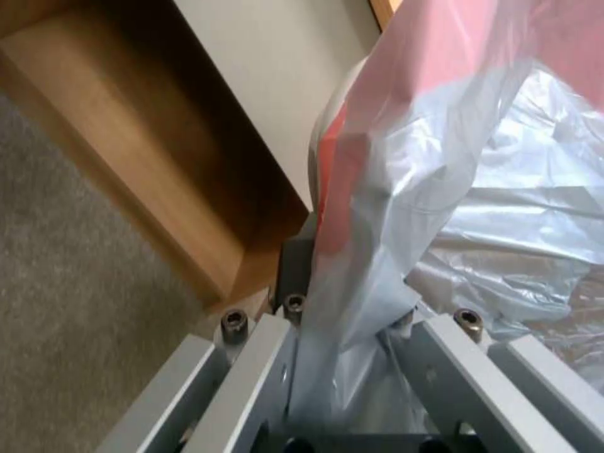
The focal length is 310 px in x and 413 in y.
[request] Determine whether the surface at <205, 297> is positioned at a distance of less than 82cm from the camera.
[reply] Yes.
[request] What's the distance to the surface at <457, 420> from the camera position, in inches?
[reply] 2.9in.
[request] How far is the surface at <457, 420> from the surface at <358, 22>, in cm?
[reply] 23.3cm.
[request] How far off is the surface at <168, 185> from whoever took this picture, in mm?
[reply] 465mm.
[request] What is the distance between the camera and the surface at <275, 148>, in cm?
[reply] 32.1cm.
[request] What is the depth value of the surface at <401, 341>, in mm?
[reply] 93mm.
